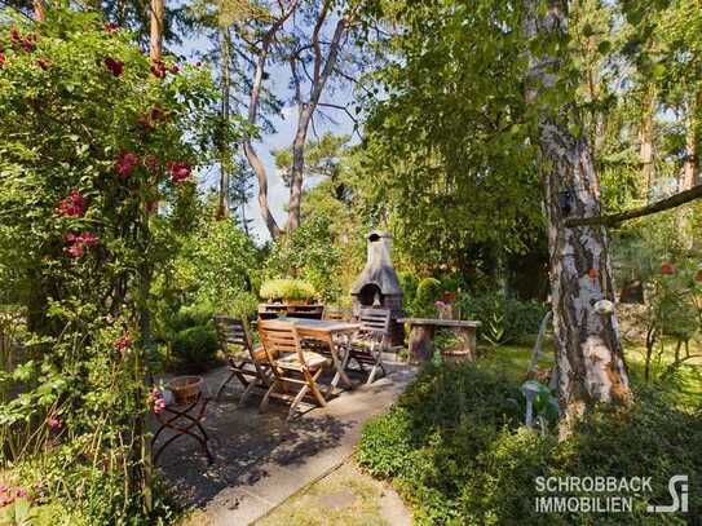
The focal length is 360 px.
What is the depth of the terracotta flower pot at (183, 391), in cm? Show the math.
Endpoints: (166, 385), (204, 385)
Actual size ~ 33.2 cm
Size in pixels = 204 - 166 = 38 px
Distance = focal length * actual size / size in pixels = 360 * 33.2 / 38 = 314.5 cm
